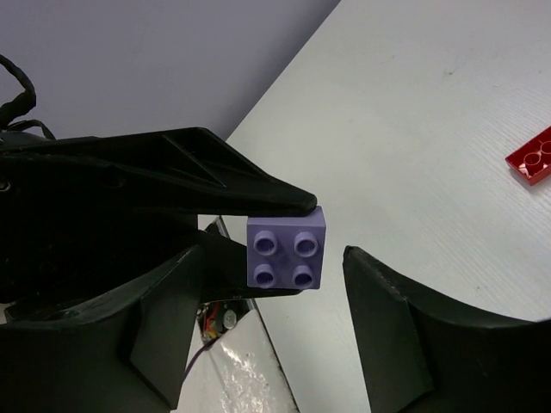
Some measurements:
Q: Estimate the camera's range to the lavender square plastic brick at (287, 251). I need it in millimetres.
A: 139 millimetres.
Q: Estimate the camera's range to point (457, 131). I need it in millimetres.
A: 393 millimetres.
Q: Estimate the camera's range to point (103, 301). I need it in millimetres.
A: 87 millimetres.
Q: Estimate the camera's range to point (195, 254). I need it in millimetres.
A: 138 millimetres.
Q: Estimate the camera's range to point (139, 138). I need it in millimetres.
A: 153 millimetres.
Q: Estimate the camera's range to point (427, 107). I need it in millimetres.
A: 427 millimetres.
